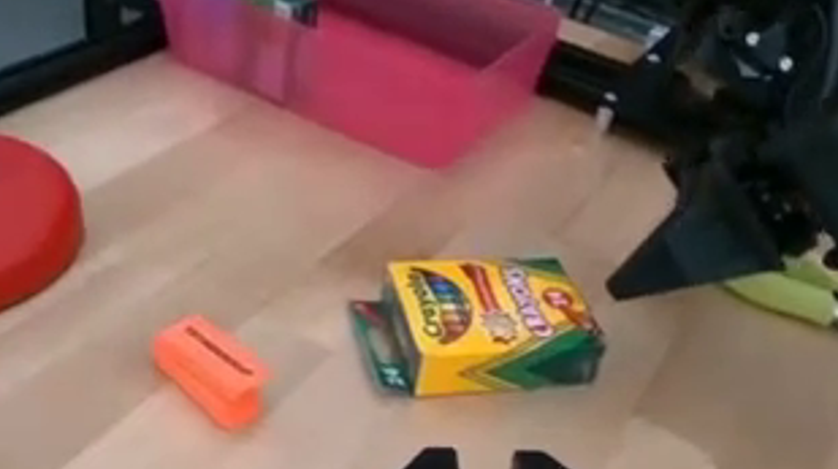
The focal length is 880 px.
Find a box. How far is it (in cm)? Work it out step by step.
Position in the image: (481, 326)
Endpoints: (356, 329), (595, 324)
Apparent size = sqrt((595 - 356)^2 + (329 - 324)^2) = 239 px
Actual size: about 12.1 cm
Depth = focal length * actual size / apparent size = 880 * 12.1 / 239 = 44.6 cm
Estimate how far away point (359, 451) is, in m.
0.394
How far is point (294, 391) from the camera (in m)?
0.416
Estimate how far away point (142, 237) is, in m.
0.488
